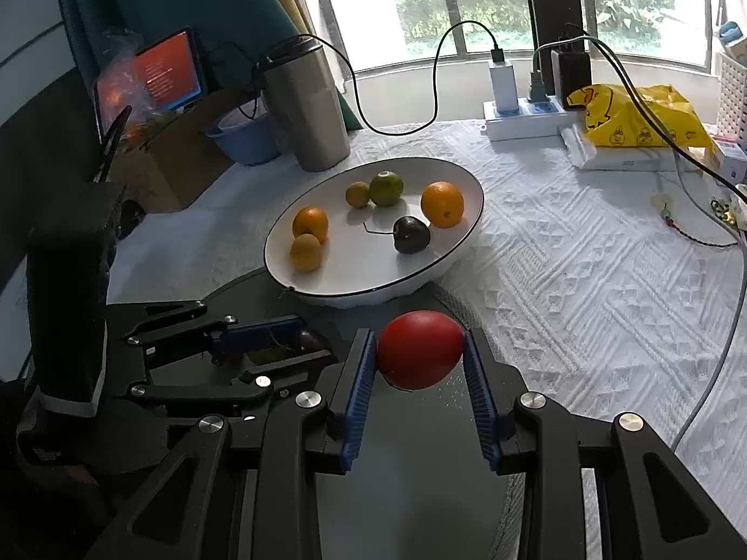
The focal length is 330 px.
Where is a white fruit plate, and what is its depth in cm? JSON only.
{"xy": [361, 268], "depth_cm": 24.4}
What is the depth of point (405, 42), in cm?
171.7
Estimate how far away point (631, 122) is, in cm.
23.9
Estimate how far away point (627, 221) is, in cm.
22.2
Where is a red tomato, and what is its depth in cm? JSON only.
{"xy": [421, 346], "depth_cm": 11.3}
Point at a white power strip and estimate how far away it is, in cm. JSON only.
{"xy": [547, 117], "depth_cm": 33.4}
